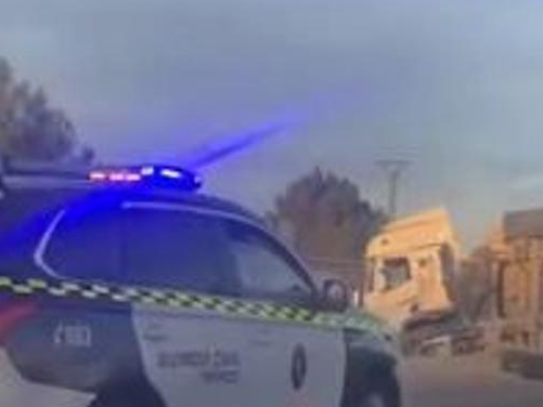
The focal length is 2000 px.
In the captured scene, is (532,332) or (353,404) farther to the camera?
(532,332)

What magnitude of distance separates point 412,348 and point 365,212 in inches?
1611

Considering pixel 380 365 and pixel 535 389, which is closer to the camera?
pixel 380 365

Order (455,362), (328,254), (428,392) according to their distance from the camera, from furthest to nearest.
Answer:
(328,254) → (455,362) → (428,392)

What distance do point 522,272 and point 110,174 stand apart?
674 inches

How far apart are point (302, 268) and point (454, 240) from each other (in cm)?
2119

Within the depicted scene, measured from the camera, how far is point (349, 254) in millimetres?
61359

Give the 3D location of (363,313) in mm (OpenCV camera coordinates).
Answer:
(541, 646, 11759)

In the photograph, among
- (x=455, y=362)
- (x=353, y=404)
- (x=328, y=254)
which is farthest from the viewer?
(x=328, y=254)

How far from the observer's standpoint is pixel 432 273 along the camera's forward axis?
31978 mm

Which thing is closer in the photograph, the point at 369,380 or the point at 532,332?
the point at 369,380

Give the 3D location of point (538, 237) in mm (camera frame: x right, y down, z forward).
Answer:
(3322, 425, 24907)

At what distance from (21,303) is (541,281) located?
17206 millimetres

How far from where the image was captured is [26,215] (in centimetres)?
861

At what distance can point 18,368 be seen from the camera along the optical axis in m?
8.38

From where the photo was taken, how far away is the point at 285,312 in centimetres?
1053

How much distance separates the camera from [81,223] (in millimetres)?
8931

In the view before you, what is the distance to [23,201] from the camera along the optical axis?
28.3ft

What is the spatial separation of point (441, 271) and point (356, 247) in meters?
34.8

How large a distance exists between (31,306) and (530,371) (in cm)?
1774

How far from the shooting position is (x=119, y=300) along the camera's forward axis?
354 inches

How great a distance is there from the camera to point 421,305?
31930mm

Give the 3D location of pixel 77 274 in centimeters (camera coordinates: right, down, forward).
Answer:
(-85, 31, 880)
